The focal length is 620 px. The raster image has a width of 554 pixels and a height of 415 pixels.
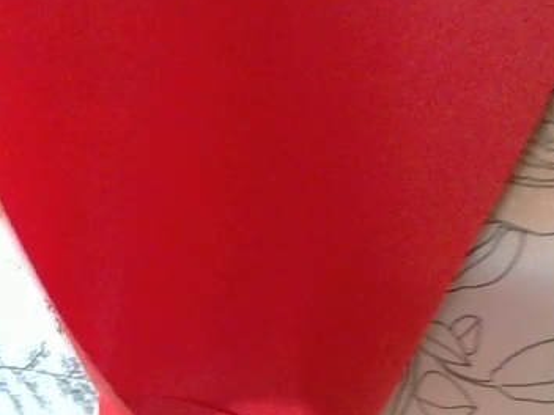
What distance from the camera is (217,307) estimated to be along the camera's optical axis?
0.274 ft

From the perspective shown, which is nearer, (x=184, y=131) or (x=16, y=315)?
(x=184, y=131)

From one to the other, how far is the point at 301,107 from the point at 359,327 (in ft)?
0.106

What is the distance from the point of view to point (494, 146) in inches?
2.95

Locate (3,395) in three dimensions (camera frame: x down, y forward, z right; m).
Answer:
(0.065, 0.202, -0.095)

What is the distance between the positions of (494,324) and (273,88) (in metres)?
0.042

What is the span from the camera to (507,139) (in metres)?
0.074

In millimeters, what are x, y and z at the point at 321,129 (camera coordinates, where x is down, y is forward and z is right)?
(-9, 78, 5)

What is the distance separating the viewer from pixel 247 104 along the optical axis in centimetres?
7.8

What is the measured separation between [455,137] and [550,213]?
0.014m

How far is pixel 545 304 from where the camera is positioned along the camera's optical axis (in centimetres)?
7.8

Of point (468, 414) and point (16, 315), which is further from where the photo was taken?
point (16, 315)

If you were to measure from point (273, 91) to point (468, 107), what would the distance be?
0.075 feet

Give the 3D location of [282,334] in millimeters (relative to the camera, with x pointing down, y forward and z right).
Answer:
(18, 87, 1)

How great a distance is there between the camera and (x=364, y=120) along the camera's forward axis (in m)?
0.077

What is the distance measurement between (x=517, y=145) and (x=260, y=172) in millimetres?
31

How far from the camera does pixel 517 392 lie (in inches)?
3.25

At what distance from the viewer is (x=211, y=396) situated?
0.284 feet

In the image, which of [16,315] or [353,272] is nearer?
[353,272]

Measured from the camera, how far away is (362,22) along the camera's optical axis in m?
0.073

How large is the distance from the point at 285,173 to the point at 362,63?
0.016 m
